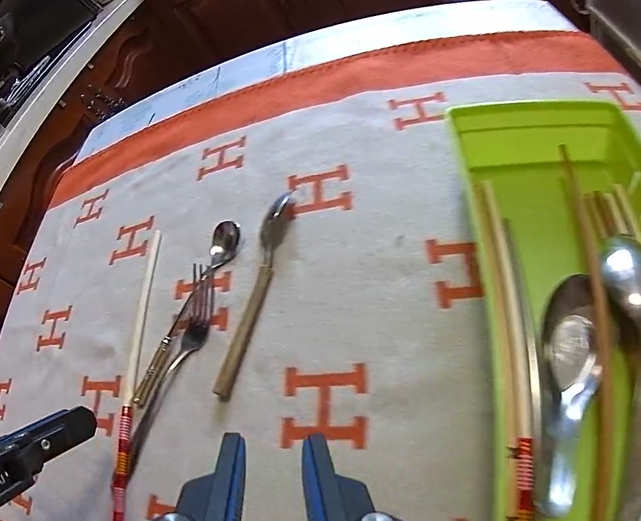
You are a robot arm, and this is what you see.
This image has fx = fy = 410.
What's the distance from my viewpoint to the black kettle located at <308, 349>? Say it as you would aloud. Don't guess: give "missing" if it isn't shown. missing
Where in the image can you see the green tray? Don't guess: give "missing" if it isn't shown. <531, 143>
Give the pixel coordinates of a wooden-handled spoon. Don't guess: give "missing" if it isn't shown. <251, 320>
Say the depth of the surface at <590, 240>. Say it as you would aloud. one hundred ninety-four millimetres
Can you measure the surface at <395, 253> to the surface at <252, 221>? Say it as you would aloud. one hundred ten millimetres
